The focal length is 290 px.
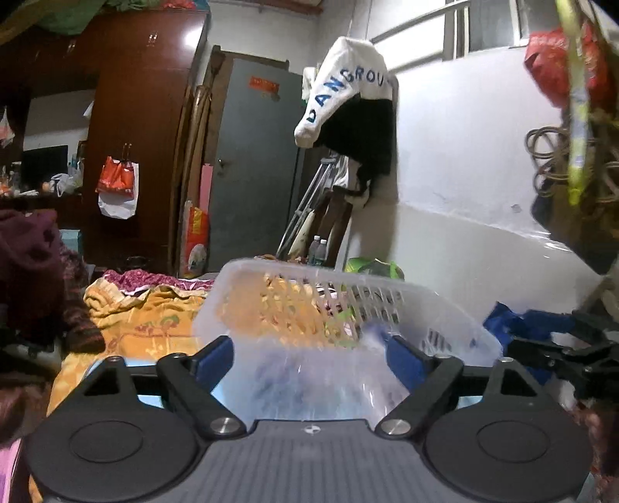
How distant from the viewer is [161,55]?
1.473 meters

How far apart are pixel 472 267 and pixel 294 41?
273.4cm

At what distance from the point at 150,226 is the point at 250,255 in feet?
3.182

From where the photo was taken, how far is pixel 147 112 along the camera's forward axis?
5.317 feet

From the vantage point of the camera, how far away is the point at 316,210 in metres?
1.764

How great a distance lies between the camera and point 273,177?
2471 mm

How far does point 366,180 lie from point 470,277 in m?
0.666

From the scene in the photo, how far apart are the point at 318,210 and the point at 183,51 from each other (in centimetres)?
164.6

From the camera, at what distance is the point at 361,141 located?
3.653ft

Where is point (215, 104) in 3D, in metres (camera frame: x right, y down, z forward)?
(-0.827, -1.504, 2.128)

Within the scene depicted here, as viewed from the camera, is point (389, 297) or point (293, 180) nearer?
point (389, 297)

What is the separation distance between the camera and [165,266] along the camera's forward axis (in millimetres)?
2068

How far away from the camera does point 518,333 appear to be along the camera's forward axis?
2.037 feet

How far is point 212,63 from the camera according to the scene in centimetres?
202.5

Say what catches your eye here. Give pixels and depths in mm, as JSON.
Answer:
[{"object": "translucent white slotted basket", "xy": [349, 310], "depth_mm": 368}, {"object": "orange patterned cloth", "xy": [142, 313], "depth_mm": 831}]

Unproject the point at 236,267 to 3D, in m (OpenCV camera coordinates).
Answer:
(-0.083, -0.008, 0.321)

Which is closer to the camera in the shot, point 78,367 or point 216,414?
point 216,414
